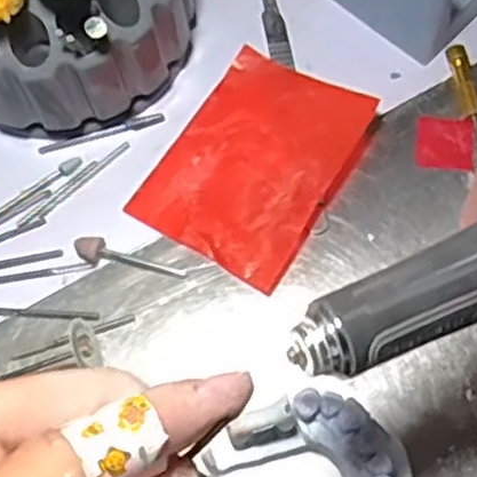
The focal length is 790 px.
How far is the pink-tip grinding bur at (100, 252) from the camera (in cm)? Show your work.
Edge pixels: (77, 255), (187, 272)
Actual size ≈ 4.0 cm
Size in the image = √((187 - 77)² + (272 - 255)²) = 111 px
Distance = focal length · actual size / size in the image = 790 · 4.0 / 111 = 28.5 cm
